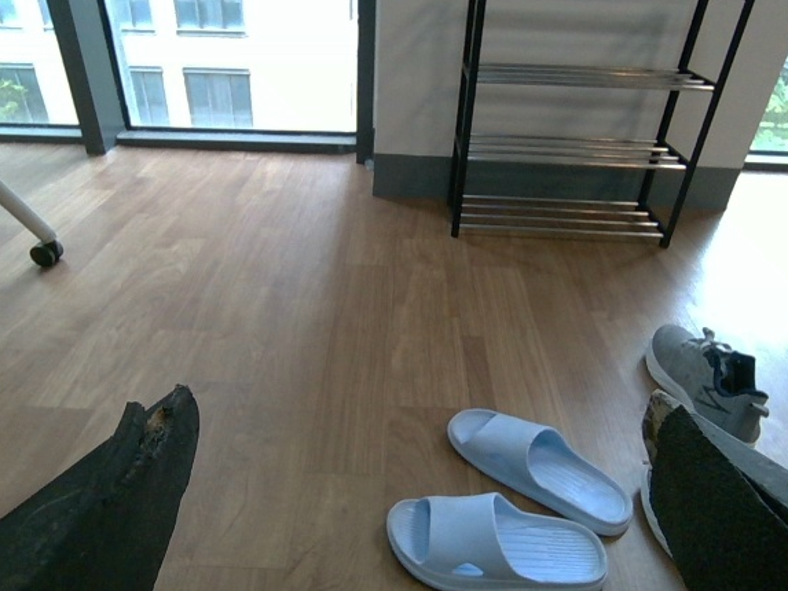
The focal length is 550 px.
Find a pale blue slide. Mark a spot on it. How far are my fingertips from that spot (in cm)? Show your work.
Where the fingertips would meet: pixel (414, 406), depth ≈ 10.2 cm
Pale blue slide: pixel (524, 454), depth ≈ 67.4 cm
Forward = object depth - fingertip depth = 67.4 - 10.2 = 57.2 cm
Right of the fingertips ≈ 18.6 cm
Down from the fingertips ≈ 18.0 cm
Straight-line distance = √(forward² + right² + down²) = √(57.2² + 18.6² + 18.0²) = 62.8 cm
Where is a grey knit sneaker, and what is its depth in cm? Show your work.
Pixel: (711, 378)
Edge pixels: (651, 338), (768, 413)
Apparent span = √((768 - 651)² + (413 - 338)²) = 139 px
Actual span ≈ 19.9 cm
Distance = focal length × actual span / apparent span = 550 × 19.9 / 139 = 78.7 cm
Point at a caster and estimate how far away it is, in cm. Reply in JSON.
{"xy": [44, 254], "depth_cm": 116.0}
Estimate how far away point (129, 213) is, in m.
1.38
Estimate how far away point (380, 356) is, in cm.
90.3
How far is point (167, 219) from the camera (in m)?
1.36
